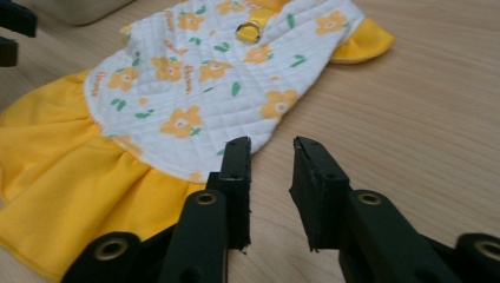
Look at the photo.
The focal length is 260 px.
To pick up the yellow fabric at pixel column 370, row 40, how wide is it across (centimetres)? 2.3 cm.
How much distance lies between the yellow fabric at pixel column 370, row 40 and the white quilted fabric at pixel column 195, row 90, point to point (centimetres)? 14.9 cm.
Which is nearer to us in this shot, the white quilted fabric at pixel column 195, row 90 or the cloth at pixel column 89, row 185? The cloth.
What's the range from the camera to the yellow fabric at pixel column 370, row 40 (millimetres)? 209 mm.
